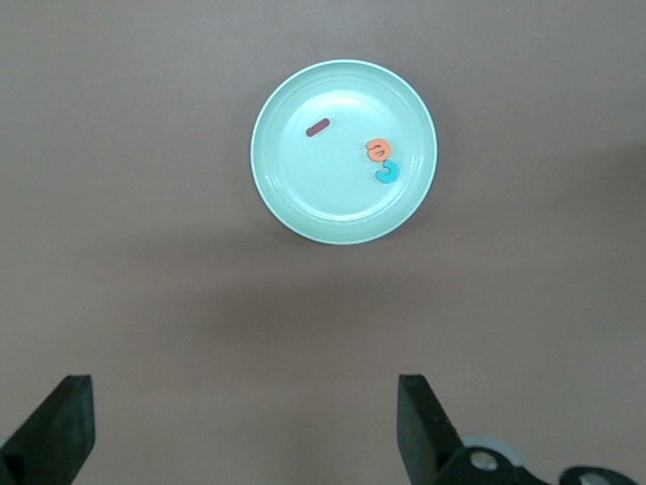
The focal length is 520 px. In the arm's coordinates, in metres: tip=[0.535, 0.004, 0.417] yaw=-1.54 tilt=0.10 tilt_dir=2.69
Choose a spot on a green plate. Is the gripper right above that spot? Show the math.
Green plate: pixel (326, 185)
Where the gripper would land: (288, 180)
Offset right in the picture ≈ 0.043 m
Offset up in the picture ≈ -0.007 m
Picture right, in the arm's axes = (cos(yaw), sin(yaw)) = (cos(-1.54), sin(-1.54)) = (0.031, -1.000)
Picture up, in the arm's axes = (-sin(yaw), cos(yaw)) = (1.000, 0.031)
Move = offset right · picture right + offset up · picture up = 0.043 · (0.031, -1.000) + (-0.007) · (1.000, 0.031) = (-0.006, -0.043) m
Goal = tip + move = (0.535, 0.004) + (-0.006, -0.043) = (0.529, -0.039) m
Length of the move = √((-0.006)² + (-0.043)²) = 0.043 m
Lined up (within 0.02 m)? 0.043 ≥ 0.02, so no
